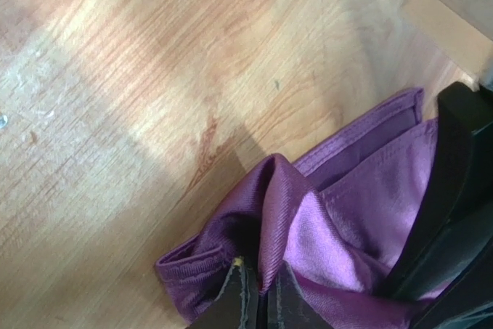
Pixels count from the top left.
Is the purple cloth at pixel (x=340, y=224) left or right of the robot hand? Answer in JSON. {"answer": "right"}
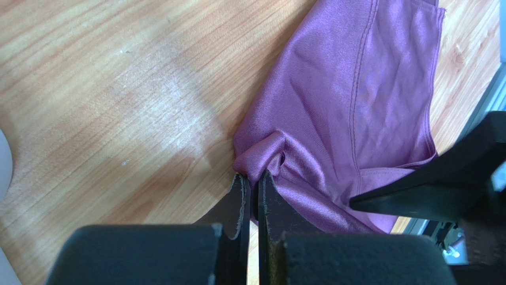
Is the napkin at pixel (x=350, y=101) left or right of the robot hand? Answer in JSON. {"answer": "right"}
